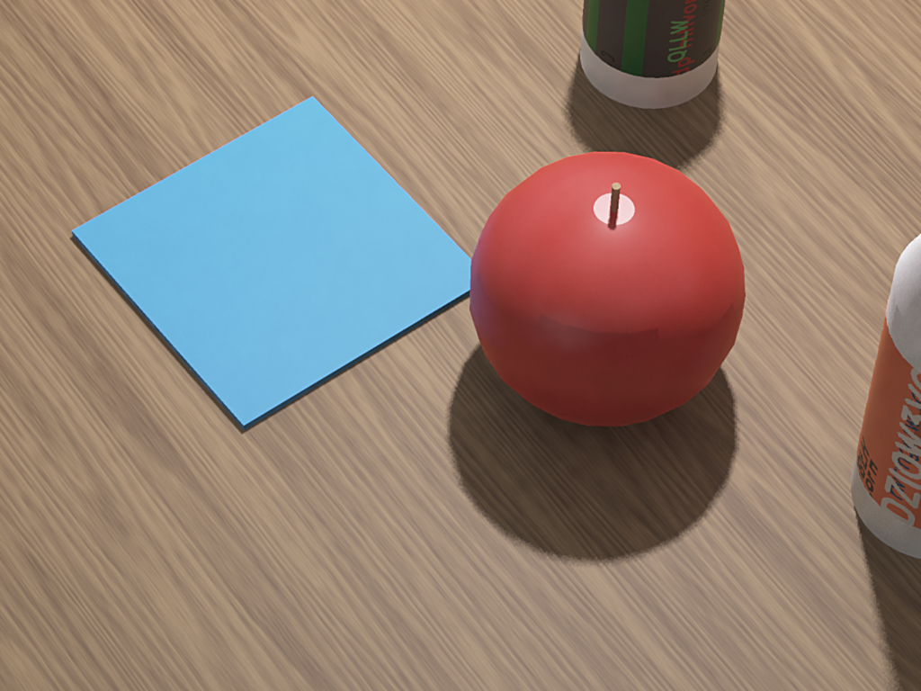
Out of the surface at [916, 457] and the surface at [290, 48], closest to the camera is the surface at [916, 457].
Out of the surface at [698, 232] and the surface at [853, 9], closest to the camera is the surface at [698, 232].
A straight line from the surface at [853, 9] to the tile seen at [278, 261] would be 0.218 m long.
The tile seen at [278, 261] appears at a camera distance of 0.966 m.
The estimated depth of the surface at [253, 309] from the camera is 0.955 m.
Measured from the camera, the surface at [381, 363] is 0.947 m away.
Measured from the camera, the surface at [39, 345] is 0.948 m away.
